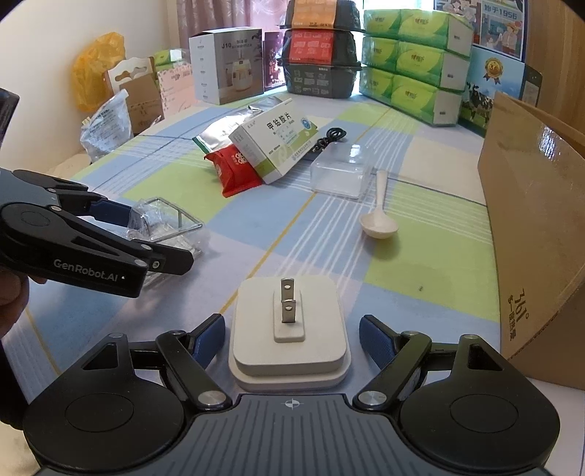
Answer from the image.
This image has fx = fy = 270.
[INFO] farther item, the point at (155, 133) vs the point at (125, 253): the point at (155, 133)
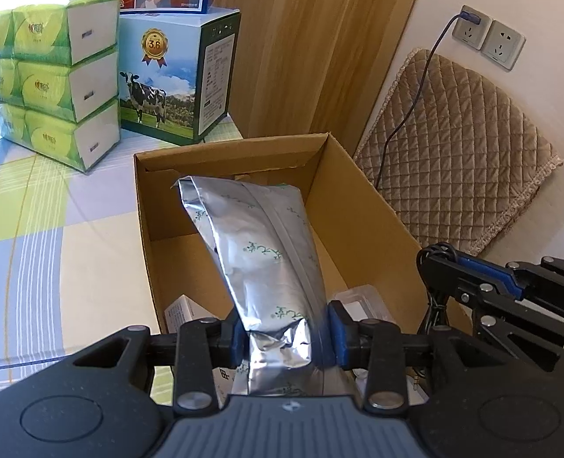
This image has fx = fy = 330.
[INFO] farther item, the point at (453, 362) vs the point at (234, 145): the point at (234, 145)
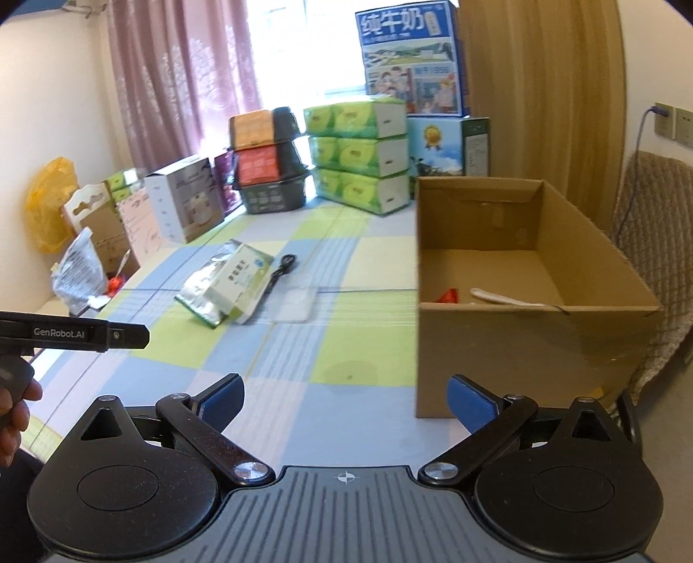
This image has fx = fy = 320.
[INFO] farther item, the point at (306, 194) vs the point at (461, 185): the point at (306, 194)
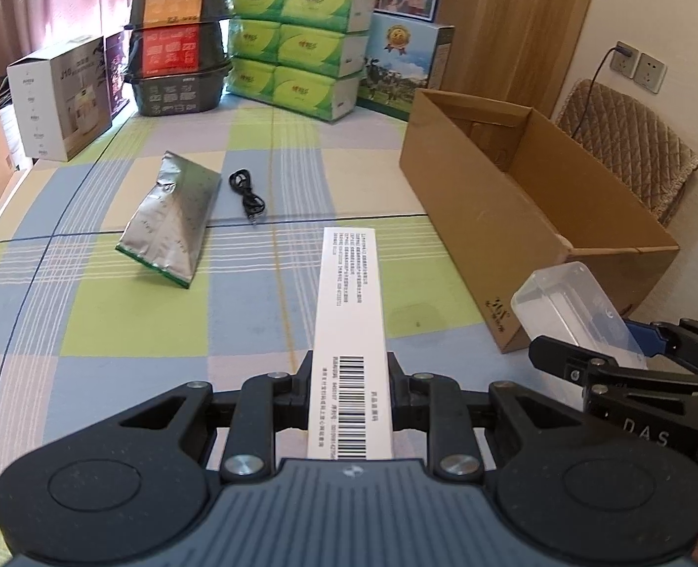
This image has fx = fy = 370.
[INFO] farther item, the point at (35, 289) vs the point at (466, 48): the point at (466, 48)
